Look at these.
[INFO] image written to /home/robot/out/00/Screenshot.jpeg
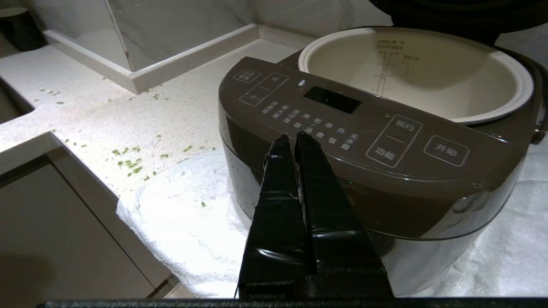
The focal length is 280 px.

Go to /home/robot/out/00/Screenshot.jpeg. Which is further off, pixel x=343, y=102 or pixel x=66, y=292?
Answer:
pixel x=66, y=292
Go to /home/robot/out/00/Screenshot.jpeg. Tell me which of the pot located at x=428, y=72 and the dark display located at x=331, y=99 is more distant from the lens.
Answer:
the pot
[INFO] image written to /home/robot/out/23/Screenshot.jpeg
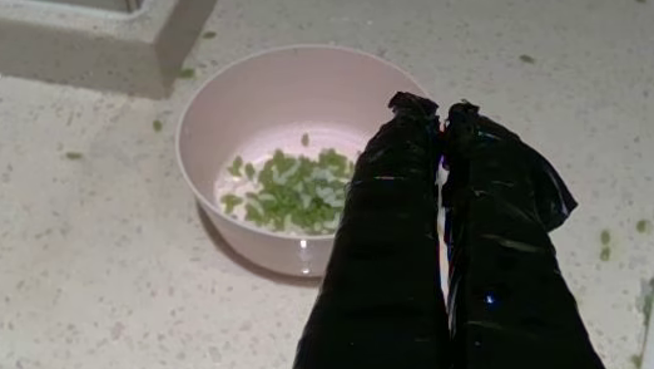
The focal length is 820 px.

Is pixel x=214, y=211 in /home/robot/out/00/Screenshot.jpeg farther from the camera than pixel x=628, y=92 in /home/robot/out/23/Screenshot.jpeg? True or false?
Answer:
false
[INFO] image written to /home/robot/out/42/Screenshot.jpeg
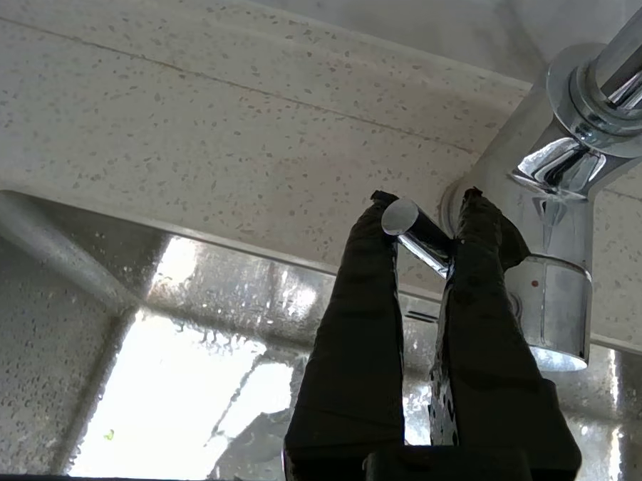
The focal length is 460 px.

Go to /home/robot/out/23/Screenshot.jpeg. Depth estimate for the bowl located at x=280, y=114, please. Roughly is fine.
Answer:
42 cm
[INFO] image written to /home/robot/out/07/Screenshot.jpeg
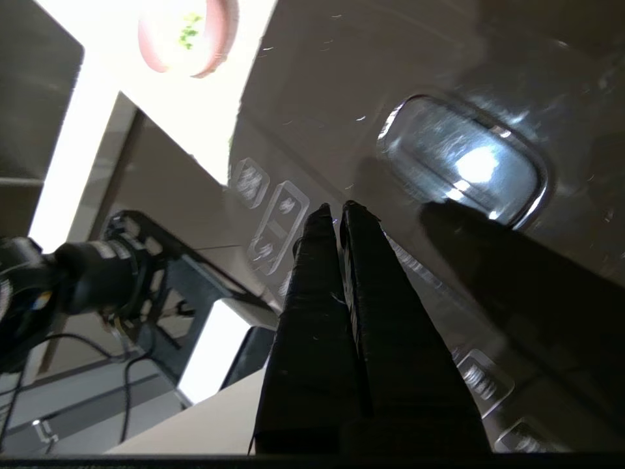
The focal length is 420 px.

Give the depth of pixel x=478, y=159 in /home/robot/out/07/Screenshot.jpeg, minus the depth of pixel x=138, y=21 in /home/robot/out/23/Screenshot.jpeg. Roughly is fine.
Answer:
-27 cm
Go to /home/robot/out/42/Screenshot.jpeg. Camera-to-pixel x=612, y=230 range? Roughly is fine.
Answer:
26 cm
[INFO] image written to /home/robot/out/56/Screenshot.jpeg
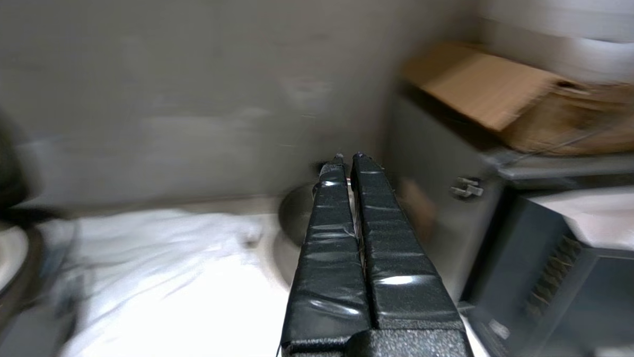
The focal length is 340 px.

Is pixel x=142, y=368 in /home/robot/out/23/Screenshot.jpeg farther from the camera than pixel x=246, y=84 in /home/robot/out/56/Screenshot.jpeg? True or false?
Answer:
false
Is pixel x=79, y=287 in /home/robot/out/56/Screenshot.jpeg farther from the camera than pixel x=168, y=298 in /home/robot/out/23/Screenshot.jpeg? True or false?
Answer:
true
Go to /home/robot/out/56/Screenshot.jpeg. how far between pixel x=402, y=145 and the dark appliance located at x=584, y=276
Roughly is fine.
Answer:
40 cm
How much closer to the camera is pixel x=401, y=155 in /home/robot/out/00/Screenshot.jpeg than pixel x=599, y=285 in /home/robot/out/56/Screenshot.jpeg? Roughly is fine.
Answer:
20 cm
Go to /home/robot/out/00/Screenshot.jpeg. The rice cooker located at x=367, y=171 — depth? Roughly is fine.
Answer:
16 cm
